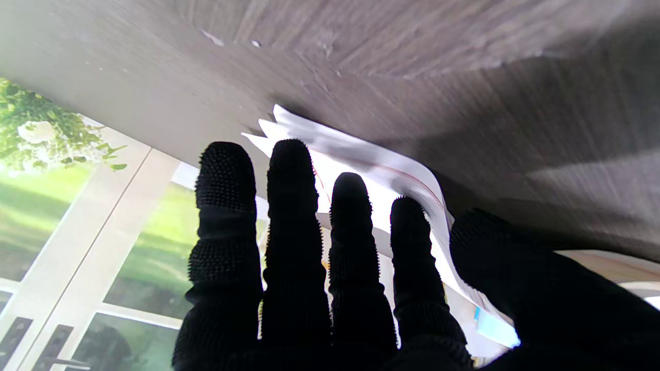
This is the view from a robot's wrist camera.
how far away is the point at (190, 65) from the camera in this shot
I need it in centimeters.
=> 10.2cm
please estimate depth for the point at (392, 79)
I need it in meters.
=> 0.067m
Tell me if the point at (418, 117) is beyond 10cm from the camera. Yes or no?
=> no
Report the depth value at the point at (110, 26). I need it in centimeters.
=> 9.7cm
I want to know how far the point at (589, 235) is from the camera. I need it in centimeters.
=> 10.5cm
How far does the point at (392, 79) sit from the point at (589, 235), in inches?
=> 4.0in
